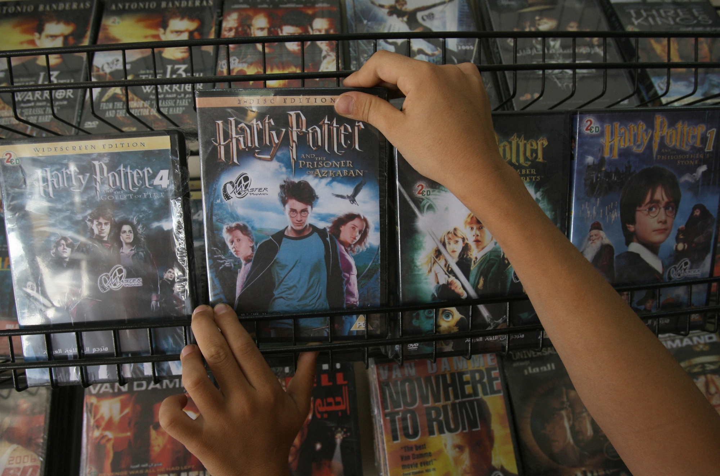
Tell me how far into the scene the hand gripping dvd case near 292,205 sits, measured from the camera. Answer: 31.9 centimeters
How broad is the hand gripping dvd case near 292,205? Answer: 13.3 centimeters
